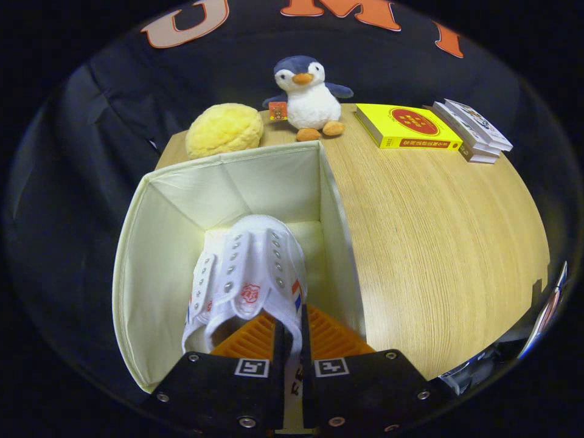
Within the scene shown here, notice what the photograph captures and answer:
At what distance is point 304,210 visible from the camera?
0.871 feet

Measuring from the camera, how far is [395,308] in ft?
0.772

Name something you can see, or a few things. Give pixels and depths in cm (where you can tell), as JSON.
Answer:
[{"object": "shoe", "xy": [249, 274]}, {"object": "yellow book", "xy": [406, 126], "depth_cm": 36.1}, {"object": "yellow plush", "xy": [224, 129], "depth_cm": 30.8}, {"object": "navy-and-white penguin", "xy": [308, 97], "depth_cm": 32.4}, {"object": "storage box", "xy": [151, 243], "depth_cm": 18.0}, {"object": "table", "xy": [431, 243], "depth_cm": 27.2}]

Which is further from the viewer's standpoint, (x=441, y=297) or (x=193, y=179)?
(x=441, y=297)

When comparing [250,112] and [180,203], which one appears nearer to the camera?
[180,203]

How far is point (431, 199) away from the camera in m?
0.309

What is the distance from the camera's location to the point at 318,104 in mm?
332

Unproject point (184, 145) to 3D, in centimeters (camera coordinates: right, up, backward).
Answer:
(-30.3, 24.3, -47.0)

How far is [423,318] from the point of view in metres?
0.217

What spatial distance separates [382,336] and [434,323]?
94 millimetres

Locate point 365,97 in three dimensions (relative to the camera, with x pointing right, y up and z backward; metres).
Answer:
(0.243, 0.471, -0.515)

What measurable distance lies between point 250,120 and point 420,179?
0.352 metres

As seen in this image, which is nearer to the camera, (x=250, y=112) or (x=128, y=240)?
(x=128, y=240)

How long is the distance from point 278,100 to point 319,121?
10.1 cm

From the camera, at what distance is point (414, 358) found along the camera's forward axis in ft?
0.607

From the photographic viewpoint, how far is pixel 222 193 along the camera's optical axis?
0.219 m

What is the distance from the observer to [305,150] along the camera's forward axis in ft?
0.555

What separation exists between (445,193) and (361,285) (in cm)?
27.6
